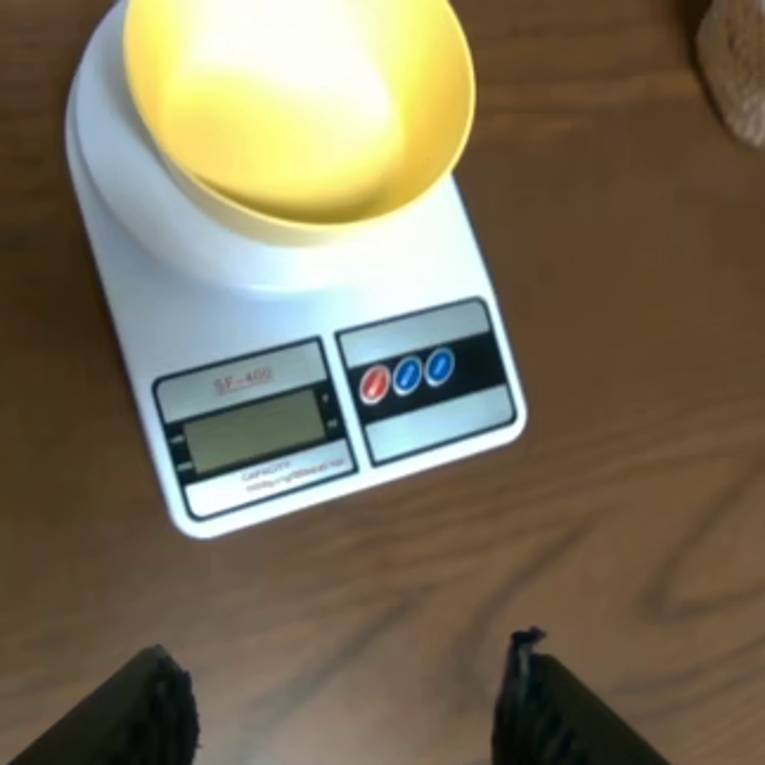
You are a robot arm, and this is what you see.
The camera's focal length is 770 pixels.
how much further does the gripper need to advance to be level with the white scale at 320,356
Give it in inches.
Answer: Approx. 8.3 inches.
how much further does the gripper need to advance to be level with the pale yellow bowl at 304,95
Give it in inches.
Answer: Approx. 9.9 inches.
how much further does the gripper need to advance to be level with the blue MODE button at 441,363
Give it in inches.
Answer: Approx. 8.7 inches.
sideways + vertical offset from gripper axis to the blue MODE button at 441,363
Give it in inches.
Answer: Right 1.5 inches, then down 1.7 inches.
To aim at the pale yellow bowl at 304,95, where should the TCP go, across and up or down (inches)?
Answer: Left 0.7 inches, then up 2.2 inches.
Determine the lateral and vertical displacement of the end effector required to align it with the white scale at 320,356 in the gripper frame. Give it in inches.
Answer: Left 0.4 inches, then down 1.4 inches.
